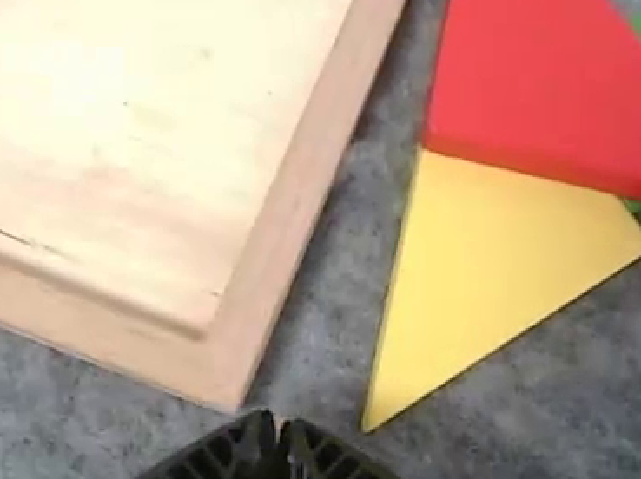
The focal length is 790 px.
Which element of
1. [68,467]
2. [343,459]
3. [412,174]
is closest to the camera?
[343,459]

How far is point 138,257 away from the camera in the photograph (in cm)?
15.6

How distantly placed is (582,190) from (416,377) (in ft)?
0.175

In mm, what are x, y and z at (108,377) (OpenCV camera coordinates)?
(-40, 26, 149)

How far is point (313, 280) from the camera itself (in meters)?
0.157

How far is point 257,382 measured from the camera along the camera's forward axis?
0.495 feet

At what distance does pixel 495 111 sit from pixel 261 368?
70mm

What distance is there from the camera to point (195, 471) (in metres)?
0.107

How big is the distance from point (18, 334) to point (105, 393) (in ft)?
0.068

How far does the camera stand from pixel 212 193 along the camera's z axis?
16.0 cm

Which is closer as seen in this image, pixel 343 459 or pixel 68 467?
pixel 343 459

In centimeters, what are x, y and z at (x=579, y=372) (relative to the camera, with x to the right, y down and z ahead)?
(5.1, 2.6, 15.5)

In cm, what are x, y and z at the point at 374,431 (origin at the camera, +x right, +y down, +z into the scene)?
(1.0, 3.7, 15.0)

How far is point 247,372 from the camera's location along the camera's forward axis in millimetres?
149

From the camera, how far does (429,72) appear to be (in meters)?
0.173

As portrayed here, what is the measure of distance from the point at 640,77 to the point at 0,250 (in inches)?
5.27

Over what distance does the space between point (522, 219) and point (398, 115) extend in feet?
0.111

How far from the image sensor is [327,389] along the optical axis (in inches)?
5.94

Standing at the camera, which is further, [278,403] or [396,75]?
[396,75]

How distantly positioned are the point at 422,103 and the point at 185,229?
2.26 inches

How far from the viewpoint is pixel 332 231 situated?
0.527ft

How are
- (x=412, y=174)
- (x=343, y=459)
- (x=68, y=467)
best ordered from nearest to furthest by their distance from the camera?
(x=343, y=459)
(x=68, y=467)
(x=412, y=174)
